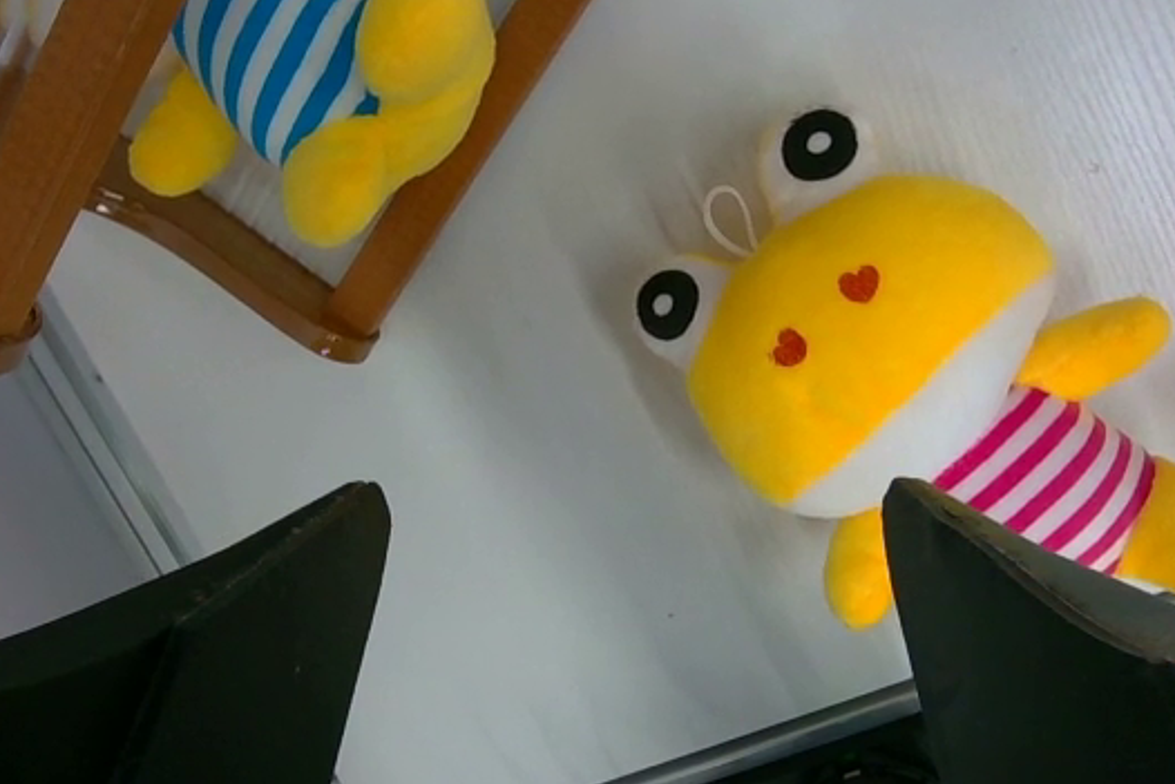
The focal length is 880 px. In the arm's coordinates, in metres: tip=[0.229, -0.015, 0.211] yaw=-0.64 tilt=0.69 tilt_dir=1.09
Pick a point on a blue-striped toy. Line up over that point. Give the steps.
Blue-striped toy: at (333, 39)
Spot straight below the gripper: (692, 368)
Gap right in the picture ≈ -0.096 m
Gap up in the picture ≈ 0.098 m
Picture right, in the arm's axes = (cos(yaw), sin(yaw)) = (cos(-0.64), sin(-0.64)) = (0.802, -0.597)
Picture up, in the arm's axes = (-sin(yaw), cos(yaw)) = (0.597, 0.802)
Move = gap right × picture right + gap up × picture up = -0.096 × (0.802, -0.597) + 0.098 × (0.597, 0.802) = (-0.018, 0.136) m
Goal = tip + move = (0.229, -0.015) + (-0.018, 0.136) = (0.211, 0.121) m
Length of the move = √((-0.018)² + 0.136²) = 0.137 m
Lined up already (within 0.02 m)? 0.137 ≥ 0.02, so no
